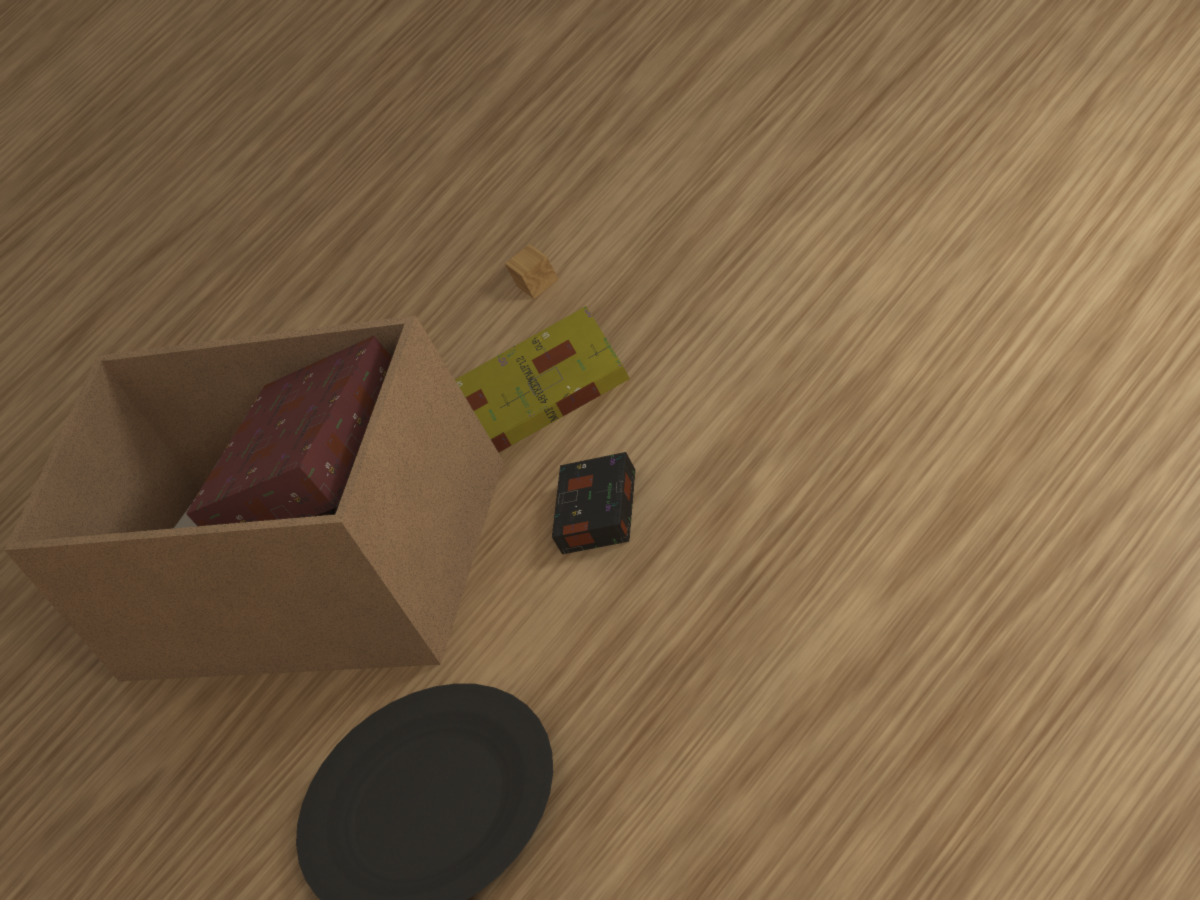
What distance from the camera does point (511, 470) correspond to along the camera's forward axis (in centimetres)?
227.7

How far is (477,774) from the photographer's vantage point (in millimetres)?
2014

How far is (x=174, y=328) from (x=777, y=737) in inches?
42.57

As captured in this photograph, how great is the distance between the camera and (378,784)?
6.727 feet

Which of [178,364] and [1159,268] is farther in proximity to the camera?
[178,364]

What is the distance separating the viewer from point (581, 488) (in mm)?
2178

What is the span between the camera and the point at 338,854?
2.004 m

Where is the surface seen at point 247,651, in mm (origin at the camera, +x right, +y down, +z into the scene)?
(-350, 200, 2185)

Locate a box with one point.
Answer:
(594, 503)

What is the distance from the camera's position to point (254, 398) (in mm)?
2282

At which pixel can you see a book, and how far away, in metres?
(542, 379), 2.322 metres

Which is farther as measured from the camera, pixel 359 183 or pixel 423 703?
pixel 359 183

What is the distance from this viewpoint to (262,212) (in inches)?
108.92

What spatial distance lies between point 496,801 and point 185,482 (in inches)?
24.50

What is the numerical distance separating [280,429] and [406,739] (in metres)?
0.322

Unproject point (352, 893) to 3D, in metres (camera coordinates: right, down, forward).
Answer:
(-0.221, 0.396, 1.964)

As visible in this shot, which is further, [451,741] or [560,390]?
[560,390]

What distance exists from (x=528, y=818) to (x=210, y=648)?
16.92 inches

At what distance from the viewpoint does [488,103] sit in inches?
107.99
